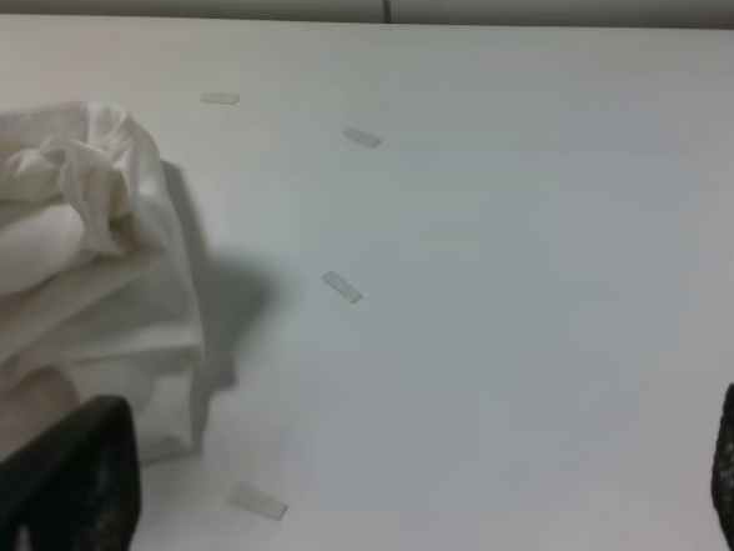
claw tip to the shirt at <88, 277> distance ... 23 cm
